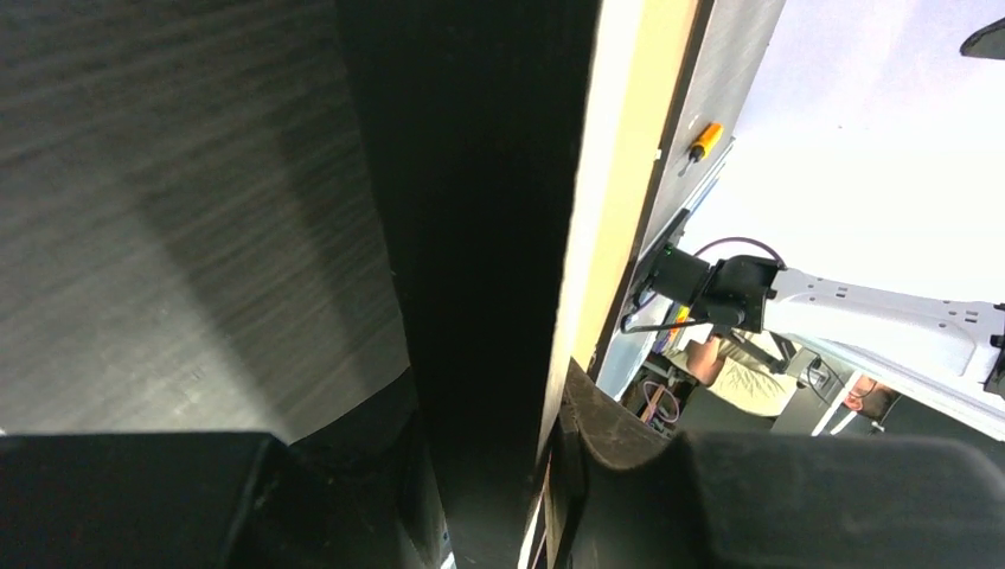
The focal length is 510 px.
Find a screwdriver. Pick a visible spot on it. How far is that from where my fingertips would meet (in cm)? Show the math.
Where the fingertips would meet: at (493, 349), depth ≈ 14.9 cm
Screwdriver: at (703, 145), depth ≈ 55.5 cm
Forward = object depth - fingertip depth = 55.5 - 14.9 = 40.6 cm
Right of the fingertips ≈ 22.1 cm
Down from the fingertips ≈ -17.3 cm
Total distance = √(forward² + right² + down²) = √(40.6² + 22.1² + (-17.3)²) = 49.4 cm
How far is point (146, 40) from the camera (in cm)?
9.4
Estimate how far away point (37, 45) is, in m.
0.082
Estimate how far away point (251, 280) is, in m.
0.139
